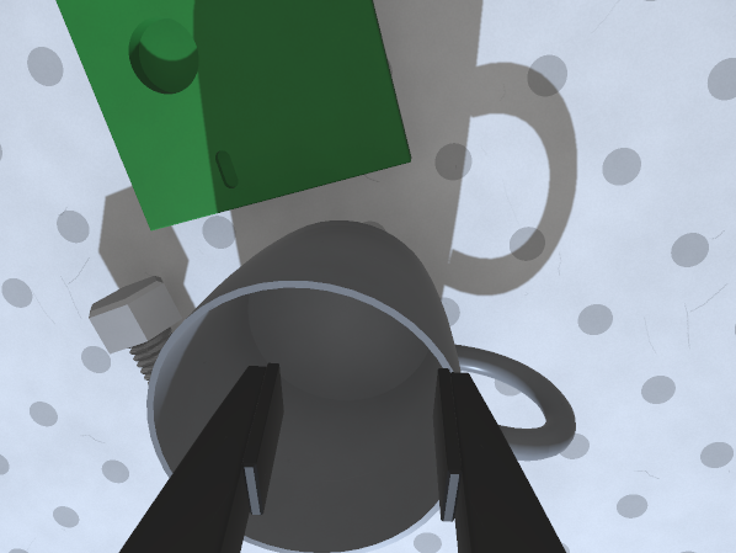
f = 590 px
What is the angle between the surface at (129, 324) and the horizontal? 1 degree.
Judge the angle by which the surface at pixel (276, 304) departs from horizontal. 0 degrees.
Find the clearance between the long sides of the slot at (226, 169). 0.2 inches.
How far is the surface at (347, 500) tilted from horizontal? 88 degrees.
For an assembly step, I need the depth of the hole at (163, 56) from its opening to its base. 0.3 inches.
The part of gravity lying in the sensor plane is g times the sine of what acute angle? 20 degrees.
